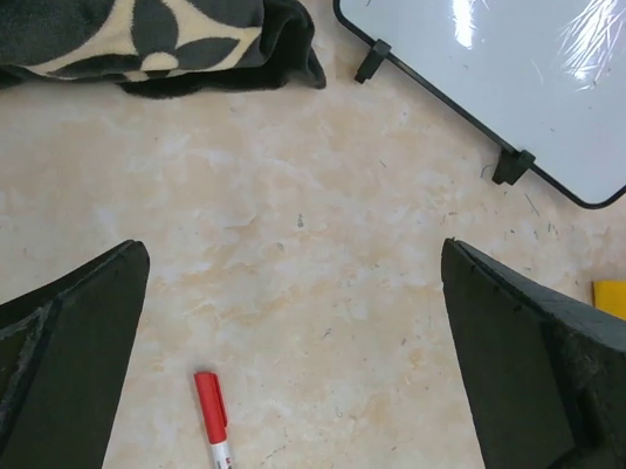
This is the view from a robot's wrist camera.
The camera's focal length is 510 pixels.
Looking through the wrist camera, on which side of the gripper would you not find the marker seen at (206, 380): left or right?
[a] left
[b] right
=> b
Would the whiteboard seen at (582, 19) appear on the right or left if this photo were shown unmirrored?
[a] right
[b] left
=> a
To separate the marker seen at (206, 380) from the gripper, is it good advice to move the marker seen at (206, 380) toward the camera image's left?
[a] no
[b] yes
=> b
